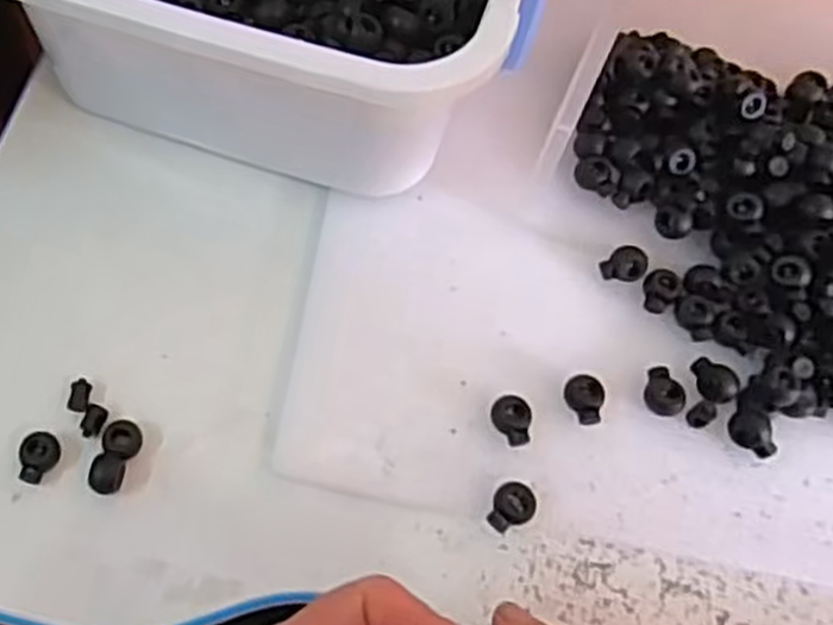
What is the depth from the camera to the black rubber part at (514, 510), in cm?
39.0
